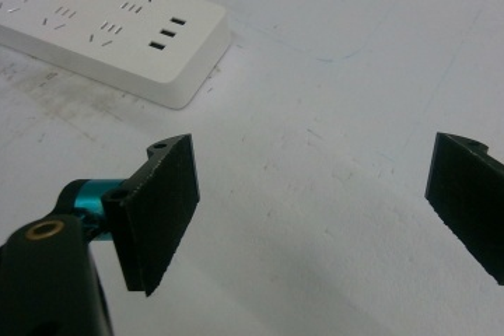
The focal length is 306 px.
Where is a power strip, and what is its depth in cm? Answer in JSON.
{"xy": [118, 42], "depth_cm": 21.8}
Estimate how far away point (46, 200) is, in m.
0.194
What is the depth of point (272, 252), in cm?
18.3
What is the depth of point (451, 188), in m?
0.098
